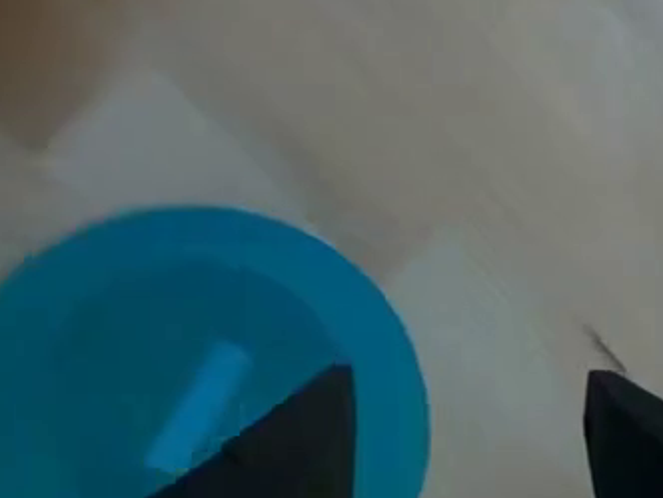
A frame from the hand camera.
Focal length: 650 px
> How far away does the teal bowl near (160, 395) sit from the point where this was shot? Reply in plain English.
The depth is 20.4 cm.
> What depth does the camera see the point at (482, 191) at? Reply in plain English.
It's about 22.4 cm away.
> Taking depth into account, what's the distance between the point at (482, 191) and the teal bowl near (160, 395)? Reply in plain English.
Approximately 12.5 cm.
